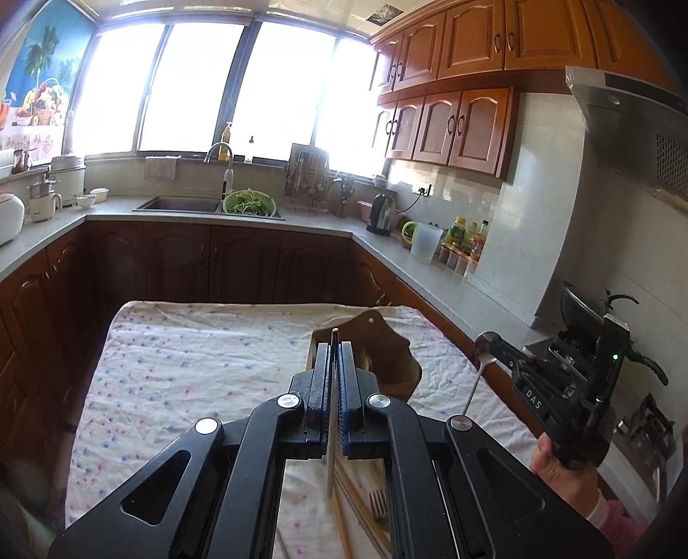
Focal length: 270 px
Q: Estimate the camera's range to the surface at <226, 385>. Tell me briefly.
A: 39.2 cm from the camera.
Q: Estimate the camera's range to the surface at <514, 268>. Tell me briefly.
A: 81.8 cm from the camera.
Q: Estimate the camera's range to the surface at <309, 384>. Tell me briefly.
A: 9.3 cm from the camera.
Q: Estimate the camera's range to the surface at <173, 169>. Tell me briefly.
A: 136.6 cm from the camera.
Q: Estimate the camera's range to the surface at <222, 268>. Tell me briefly.
A: 124.0 cm from the camera.
Q: Estimate the camera's range to the surface at <458, 211>. Tell me briefly.
A: 135.7 cm from the camera.
